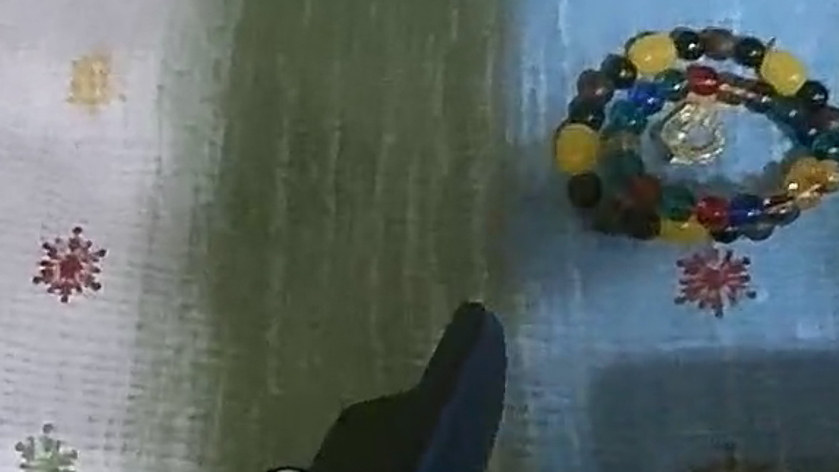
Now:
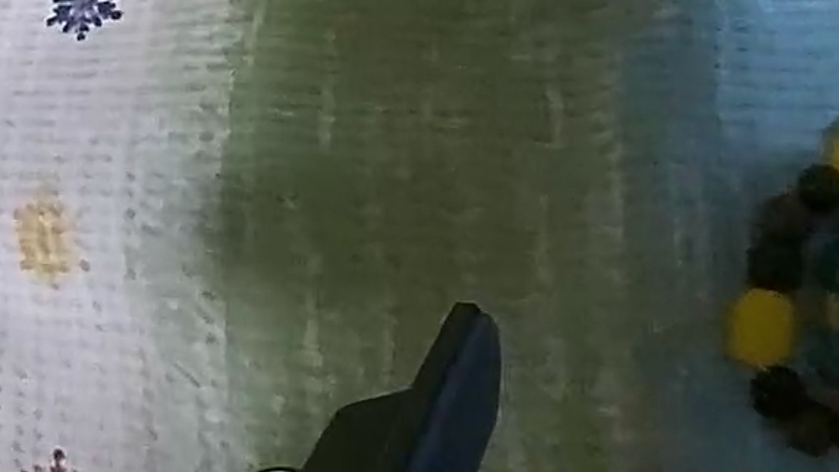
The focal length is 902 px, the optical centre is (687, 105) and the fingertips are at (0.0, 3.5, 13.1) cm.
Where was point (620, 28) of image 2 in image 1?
out of view
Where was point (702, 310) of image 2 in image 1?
[539, 133]
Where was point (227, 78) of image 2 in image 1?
out of view
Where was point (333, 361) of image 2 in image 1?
[296, 157]
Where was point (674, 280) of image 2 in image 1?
[522, 115]
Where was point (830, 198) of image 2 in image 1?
[627, 77]
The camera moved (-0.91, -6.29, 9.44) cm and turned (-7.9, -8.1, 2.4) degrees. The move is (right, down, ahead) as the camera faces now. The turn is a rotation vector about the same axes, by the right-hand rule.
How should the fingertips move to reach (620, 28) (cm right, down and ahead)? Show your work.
In image 1: out of view, so can't triangulate
Estimated depth ≈ 17.9 cm
Right of the camera = (x - centre x) × depth / focal length = (620 - 687) × 17.9 / 902 = -1.3 cm
Down from the camera = (y - centre y) × depth / focal length = (28 - 105) × 17.9 / 902 = -1.5 cm
Offset = (right, down, depth) - fingertips = (-1.3, -1.5, 17.9) - (0.0, 3.5, 13.1) = (-1.3, -5.0, 4.8) cm
Between the fingers? no
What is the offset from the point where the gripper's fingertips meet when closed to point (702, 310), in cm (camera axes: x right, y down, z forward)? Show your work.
In image 1: (539, 133)
Lens distortion: small
Corrected for the turn = (539, 133) rotated by (7.9, 8.1, -2.4) degrees = (666, 12)
Disparity in y = 12 - 310 = -298 px
Pixels from centre = 12 - 105 = -93 px
Depth = (focal length × move down - pixels from centre × move ahead) / disparity = (902 × (-6.29) - (-93) × 9.44) / (-298) = (-5673.58 - (-877.92)) / (-298) = -4795.66 / (-298) = 16.1 cm
Right of the camera = (x - centre x) × depth / focal length = (702 - 687) × 16.1 / 902 = 0.3 cm
Down from the camera = (y - centre y) × depth / focal length = (310 - 105) × 16.1 / 902 = 3.7 cm
Offset = (right, down, depth) - fingertips = (0.3, 3.7, 16.1) - (0.0, 3.5, 13.1) = (0.3, 0.2, 3.0) cm
Between the fingers? no
